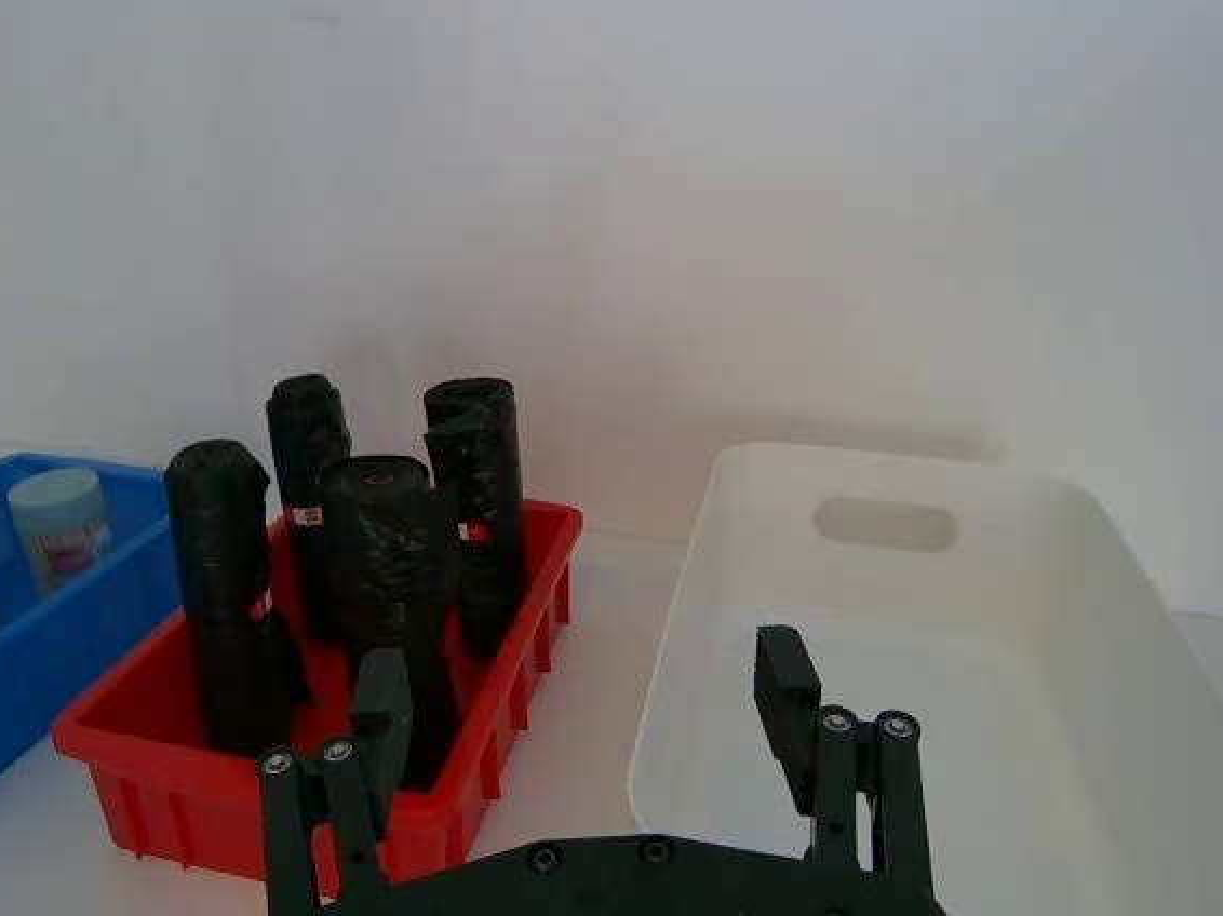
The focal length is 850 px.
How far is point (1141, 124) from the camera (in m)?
0.439
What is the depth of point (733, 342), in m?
0.548
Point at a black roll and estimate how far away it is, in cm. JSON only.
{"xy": [472, 418], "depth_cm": 42.6}
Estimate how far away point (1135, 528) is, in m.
0.517
